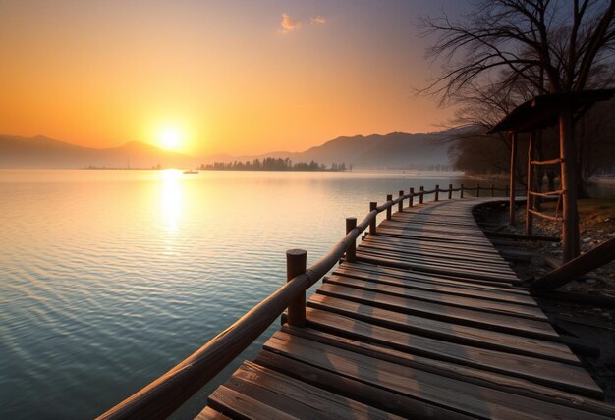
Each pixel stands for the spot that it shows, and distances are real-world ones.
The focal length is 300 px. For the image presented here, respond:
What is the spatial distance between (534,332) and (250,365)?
3.59m

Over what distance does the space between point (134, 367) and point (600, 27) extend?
16.3 m

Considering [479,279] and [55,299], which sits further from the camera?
[55,299]

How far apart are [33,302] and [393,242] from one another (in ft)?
40.2

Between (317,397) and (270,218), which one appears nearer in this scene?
(317,397)

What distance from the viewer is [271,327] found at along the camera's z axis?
8516 millimetres

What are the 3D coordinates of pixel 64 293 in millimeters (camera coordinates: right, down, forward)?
(-8922, 3082, 10828)

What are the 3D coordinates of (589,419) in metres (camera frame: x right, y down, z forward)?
(2.33, 1.73, 2.43)

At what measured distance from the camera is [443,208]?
57.7 feet

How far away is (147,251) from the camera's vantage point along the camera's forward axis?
17.1 m

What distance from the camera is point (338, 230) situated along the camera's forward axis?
2359 centimetres

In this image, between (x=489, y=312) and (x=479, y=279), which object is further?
(x=479, y=279)

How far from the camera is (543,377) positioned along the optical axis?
116 inches

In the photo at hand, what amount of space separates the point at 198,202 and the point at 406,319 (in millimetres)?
44369

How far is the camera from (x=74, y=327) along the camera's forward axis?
27.9ft

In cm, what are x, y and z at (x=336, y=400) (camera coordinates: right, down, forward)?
(26, 173, 266)

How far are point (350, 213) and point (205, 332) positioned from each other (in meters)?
25.5

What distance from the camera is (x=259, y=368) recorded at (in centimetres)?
308

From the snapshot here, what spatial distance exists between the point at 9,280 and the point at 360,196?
4776 centimetres

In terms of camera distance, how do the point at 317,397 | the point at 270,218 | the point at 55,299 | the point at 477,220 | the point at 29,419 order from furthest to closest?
1. the point at 270,218
2. the point at 477,220
3. the point at 55,299
4. the point at 29,419
5. the point at 317,397

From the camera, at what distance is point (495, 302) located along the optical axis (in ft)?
15.7

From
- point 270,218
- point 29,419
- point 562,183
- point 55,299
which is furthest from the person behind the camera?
point 270,218

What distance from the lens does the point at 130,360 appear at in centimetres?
703
